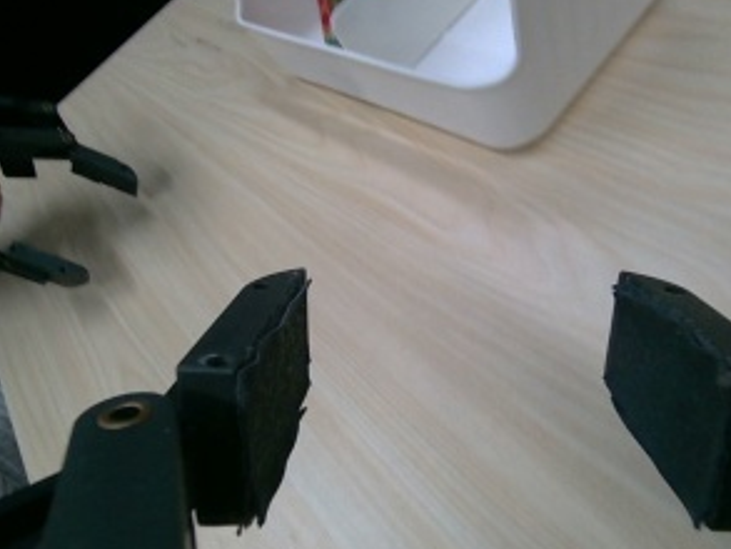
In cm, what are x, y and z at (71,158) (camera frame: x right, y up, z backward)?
(-18.0, 7.2, -34.5)

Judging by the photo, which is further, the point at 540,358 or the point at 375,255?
the point at 375,255

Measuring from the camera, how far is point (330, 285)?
0.869 ft

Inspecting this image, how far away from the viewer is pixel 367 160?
11.71 inches

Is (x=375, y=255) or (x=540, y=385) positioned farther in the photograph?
(x=375, y=255)

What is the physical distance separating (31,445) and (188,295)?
4.53 inches

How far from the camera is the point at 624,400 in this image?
3.62 inches

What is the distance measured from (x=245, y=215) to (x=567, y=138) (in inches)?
7.22

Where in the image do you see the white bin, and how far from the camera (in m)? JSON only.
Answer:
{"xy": [525, 86], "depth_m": 0.213}

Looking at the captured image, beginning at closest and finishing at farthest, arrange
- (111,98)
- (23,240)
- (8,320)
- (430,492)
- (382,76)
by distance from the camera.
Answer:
(430,492) → (382,76) → (8,320) → (23,240) → (111,98)

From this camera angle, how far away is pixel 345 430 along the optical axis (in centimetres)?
22.2

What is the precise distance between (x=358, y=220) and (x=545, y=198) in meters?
0.095

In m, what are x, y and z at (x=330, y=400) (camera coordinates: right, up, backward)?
(-0.014, -0.053, -0.233)

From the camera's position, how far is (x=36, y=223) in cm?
44.2

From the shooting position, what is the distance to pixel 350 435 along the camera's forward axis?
220 mm

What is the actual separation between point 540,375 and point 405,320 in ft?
0.208

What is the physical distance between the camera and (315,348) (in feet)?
0.823

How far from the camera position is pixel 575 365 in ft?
0.629
